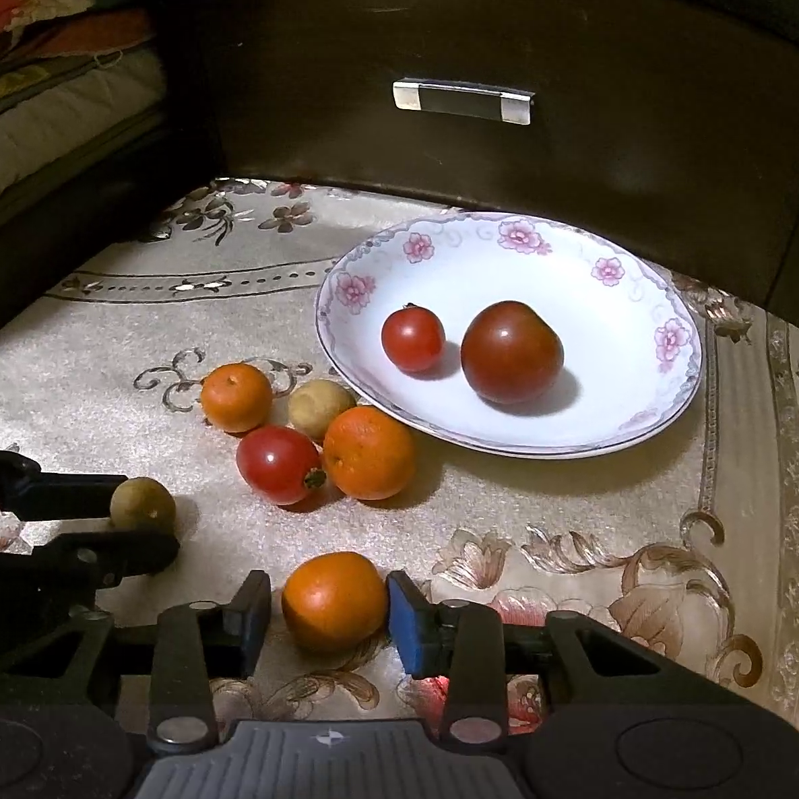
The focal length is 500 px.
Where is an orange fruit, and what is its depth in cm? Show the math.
Location: (335, 600)
Edge pixels: (319, 556), (350, 647)
Size in the image = √((350 − 319)² + (647 − 556)²) = 96 px
Actual size ≈ 2.6 cm
Depth = focal length × actual size ÷ size in the image = 500 × 2.6 ÷ 96 = 13.5 cm
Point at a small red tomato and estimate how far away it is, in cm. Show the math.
Location: (279, 460)
Edge pixels: (257, 429), (303, 497)
Size in the image = √((303 − 257)² + (497 − 429)²) = 82 px
Actual size ≈ 3.2 cm
Depth = focal length × actual size ÷ size in the image = 500 × 3.2 ÷ 82 = 19.5 cm
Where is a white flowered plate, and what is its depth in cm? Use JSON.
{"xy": [626, 333], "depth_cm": 21.3}
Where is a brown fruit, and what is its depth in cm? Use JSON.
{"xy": [510, 354], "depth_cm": 17.6}
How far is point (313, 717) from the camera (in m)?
0.14
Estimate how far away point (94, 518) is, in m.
0.18
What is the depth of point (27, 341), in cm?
28.6
